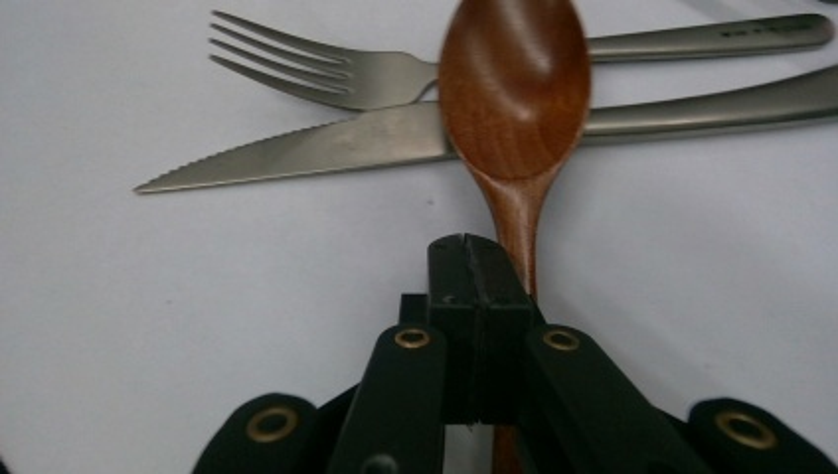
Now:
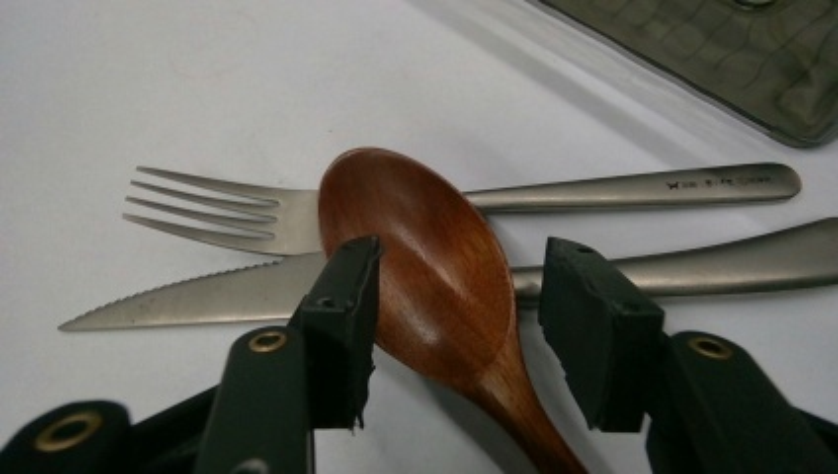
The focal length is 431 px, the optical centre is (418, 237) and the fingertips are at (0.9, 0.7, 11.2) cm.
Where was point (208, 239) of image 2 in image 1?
[289, 90]
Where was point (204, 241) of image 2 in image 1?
[286, 91]
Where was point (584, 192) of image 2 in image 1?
[648, 43]
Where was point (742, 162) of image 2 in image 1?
[783, 14]
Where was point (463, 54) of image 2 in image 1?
out of view
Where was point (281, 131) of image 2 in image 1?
out of view
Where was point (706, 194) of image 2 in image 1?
[754, 42]
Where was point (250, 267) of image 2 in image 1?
[329, 121]
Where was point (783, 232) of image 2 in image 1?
[812, 74]
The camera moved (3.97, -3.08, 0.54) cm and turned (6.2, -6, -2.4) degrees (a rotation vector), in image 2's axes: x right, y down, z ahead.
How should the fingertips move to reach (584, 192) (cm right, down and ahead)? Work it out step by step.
Same point in image 1: (648, 43)
Lens distortion: small
With the camera's turn undone = (648, 43) rotated by (-6.2, 6, 2.4) degrees = (706, 97)
Parallax in x = 706 − 584 = 122 px
Pixels from centre = 706 − 418 = 288 px
Depth = (focal length × move right − pixels from centre × move ahead) ÷ parallax = (431 × 3.97 − 288 × 0.54) ÷ 122 = (1711.07 − 155.52) ÷ 122 = 1555.55 ÷ 122 = 12.8 cm
Right of the camera = (x − centre x) × depth ÷ focal length = (584 − 418) × 12.8 ÷ 431 = 4.9 cm
Down from the camera = (y − centre y) × depth ÷ focal length = (192 − 237) × 12.8 ÷ 431 = -1.3 cm
Offset = (right, down, depth) − fingertips = (4.9, -1.3, 12.8) − (0.9, 0.7, 11.2) = (4.0, -2.0, 1.6) cm
Would the fingertips close on that exact spot? no
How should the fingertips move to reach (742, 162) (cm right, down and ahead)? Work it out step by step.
Same point in image 1: (783, 14)
Lens distortion: small
With the camera's turn undone = (783, 14) rotated by (-6.2, 6, 2.4) degrees = (856, 68)
Parallax in x = 856 − 742 = 114 px
Pixels from centre = 856 − 418 = 438 px
Depth = (focal length × move right − pixels from centre × move ahead) ÷ parallax = (431 × 3.97 − 438 × 0.54) ÷ 114 = (1711.07 − 236.52) ÷ 114 = 1474.55 ÷ 114 = 12.9 cm
Right of the camera = (x − centre x) × depth ÷ focal length = (742 − 418) × 12.9 ÷ 431 = 9.7 cm
Down from the camera = (y − centre y) × depth ÷ focal length = (162 − 237) × 12.9 ÷ 431 = -2.2 cm
Offset = (right, down, depth) − fingertips = (9.7, -2.2, 12.9) − (0.9, 0.7, 11.2) = (8.8, -2.9, 1.7) cm
Would the fingertips close on that exact spot? no
